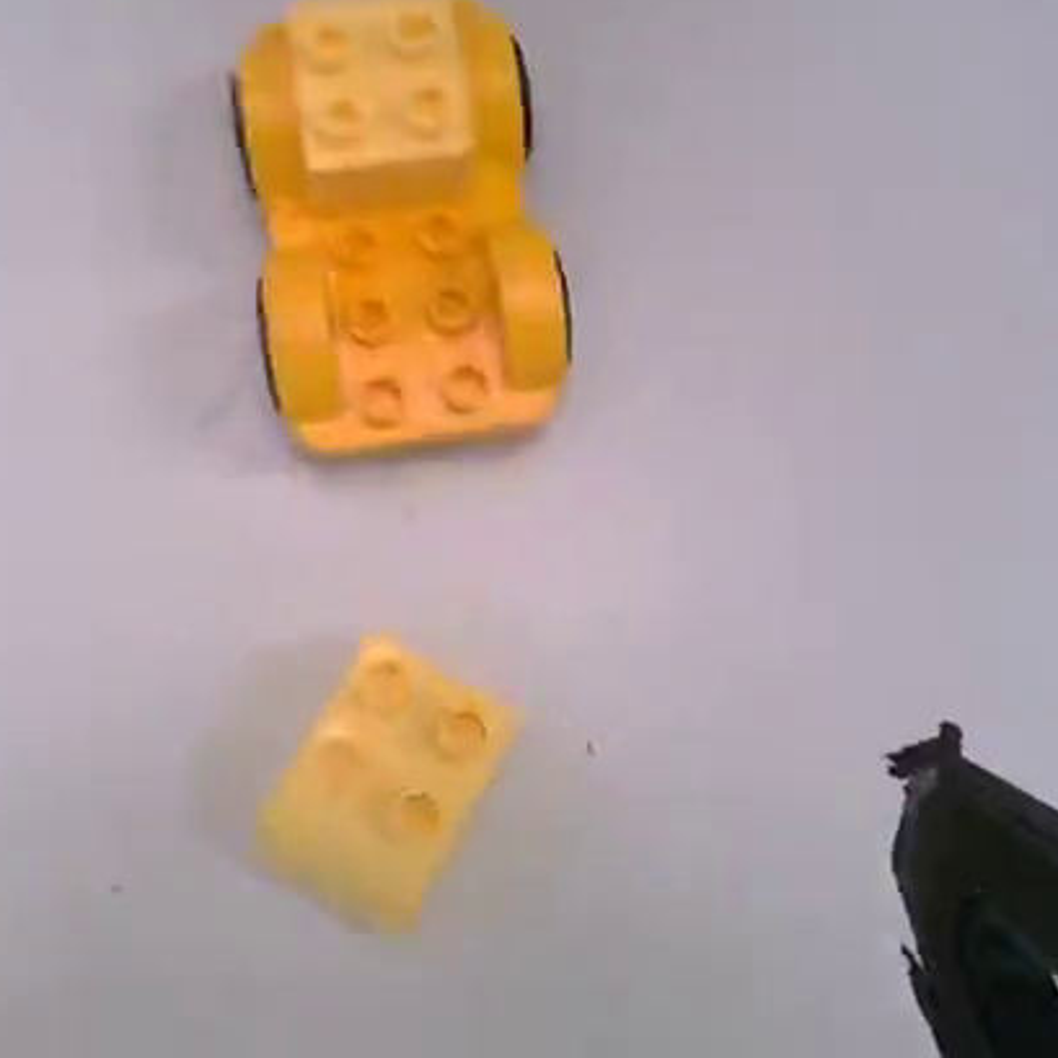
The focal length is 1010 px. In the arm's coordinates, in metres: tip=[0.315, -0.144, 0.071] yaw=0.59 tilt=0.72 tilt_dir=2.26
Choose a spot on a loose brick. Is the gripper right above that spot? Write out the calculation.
Loose brick: at (386, 785)
Where the gripper would land: (454, 767)
Gap right in the picture ≈ -0.012 m
Gap up in the picture ≈ -0.002 m
Picture right, in the arm's axes = (cos(yaw), sin(yaw)) = (cos(0.59), sin(0.59)) = (0.831, 0.556)
Picture up, in the arm's axes = (-sin(yaw), cos(yaw)) = (-0.556, 0.831)
Move = gap right × picture right + gap up × picture up = -0.012 × (0.831, 0.556) + (-0.002) × (-0.556, 0.831) = (-0.009, -0.008) m
Target = tip + move = (0.315, -0.144) + (-0.009, -0.008) = (0.306, -0.152) m
Length of the move = √((-0.009)² + (-0.008)²) = 0.012 m
Lined up (within 0.02 m)? 0.012 < 0.02, so yes
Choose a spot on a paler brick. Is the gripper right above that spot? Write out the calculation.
Paler brick: at (381, 89)
Where the gripper would land: (454, 767)
Gap right in the picture ≈ -0.010 m
Gap up in the picture ≈ 0.123 m
Picture right, in the arm's axes = (cos(yaw), sin(yaw)) = (cos(0.59), sin(0.59)) = (0.831, 0.556)
Picture up, in the arm's axes = (-sin(yaw), cos(yaw)) = (-0.556, 0.831)
Move = gap right × picture right + gap up × picture up = -0.010 × (0.831, 0.556) + 0.123 × (-0.556, 0.831) = (-0.077, 0.097) m
Target = tip + move = (0.315, -0.144) + (-0.077, 0.097) = (0.238, -0.047) m
Length of the move = √((-0.077)² + 0.097²) = 0.124 m
Lined up (within 0.02 m)? 0.124 ≥ 0.02, so no
